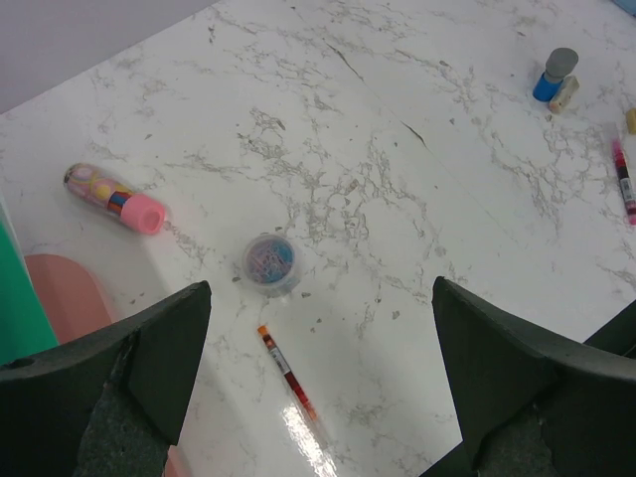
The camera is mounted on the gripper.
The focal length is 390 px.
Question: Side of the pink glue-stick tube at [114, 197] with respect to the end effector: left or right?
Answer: Left, judging by the image.

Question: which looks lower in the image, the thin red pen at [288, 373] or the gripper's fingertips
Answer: In the image, the thin red pen at [288, 373] appears lower than the gripper's fingertips.

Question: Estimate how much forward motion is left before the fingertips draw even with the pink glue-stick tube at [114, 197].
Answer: Approx. 25.4 centimetres.

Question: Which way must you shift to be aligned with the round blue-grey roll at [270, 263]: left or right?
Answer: Left, as far as I can tell.

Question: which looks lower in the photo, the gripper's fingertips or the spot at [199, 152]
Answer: In the photo, the gripper's fingertips appear lower than the spot at [199, 152].

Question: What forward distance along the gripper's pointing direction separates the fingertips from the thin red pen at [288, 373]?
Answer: The thin red pen at [288, 373] is 7.5 centimetres ahead.

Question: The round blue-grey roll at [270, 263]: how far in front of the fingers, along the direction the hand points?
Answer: 16.3 centimetres or so.

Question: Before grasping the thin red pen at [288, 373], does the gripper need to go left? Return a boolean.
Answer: True

